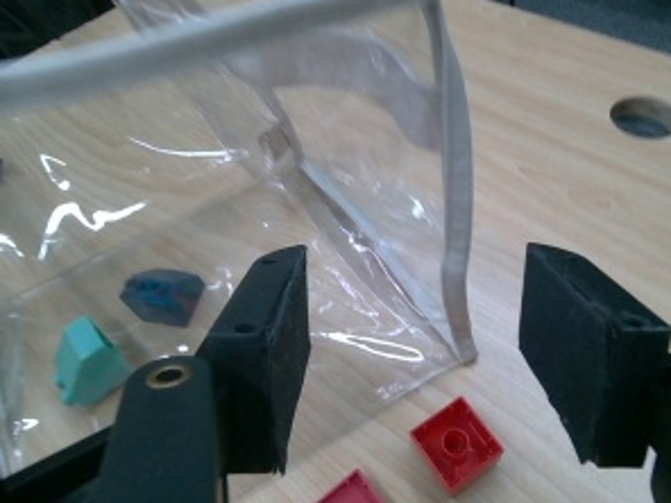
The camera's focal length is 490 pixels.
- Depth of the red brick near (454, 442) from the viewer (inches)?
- 9.0 inches.
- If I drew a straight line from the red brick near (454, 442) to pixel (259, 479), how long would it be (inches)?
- 3.9 inches.
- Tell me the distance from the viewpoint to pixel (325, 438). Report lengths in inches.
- 10.1 inches.
